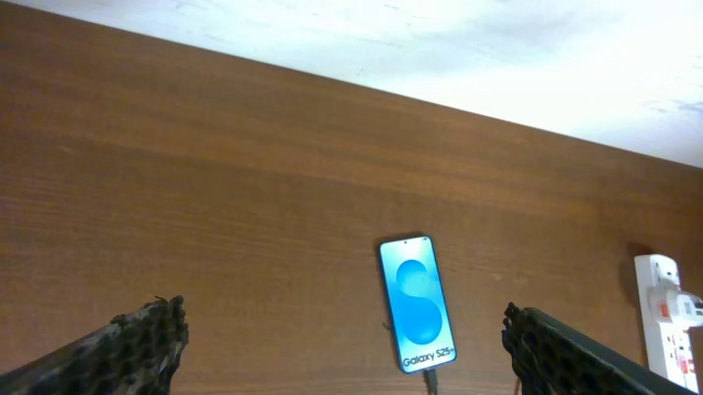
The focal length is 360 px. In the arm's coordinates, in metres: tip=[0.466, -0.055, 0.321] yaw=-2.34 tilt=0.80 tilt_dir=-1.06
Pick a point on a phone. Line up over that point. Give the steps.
Phone: pixel (425, 349)
Spot straight below the gripper: (268, 311)
Offset right in the image ≈ 0.189 m
Offset up in the image ≈ -0.043 m
Image right, in the arm's axes = (cos(yaw), sin(yaw)) = (cos(-2.34), sin(-2.34)) = (-0.696, -0.718)
Image up, in the arm's axes = (-sin(yaw), cos(yaw)) = (0.718, -0.696)
Move = offset right * image right + offset up * image up = 0.189 * (-0.696, -0.718) + (-0.043) * (0.718, -0.696) = (-0.162, -0.106) m
New position = tip + move = (0.466, -0.055) + (-0.162, -0.106) = (0.304, -0.161) m
Length of the move = sqrt((-0.162)^2 + (-0.106)^2) = 0.194 m
Already lined up (within 0.02 m)? 0.194 >= 0.02, so no
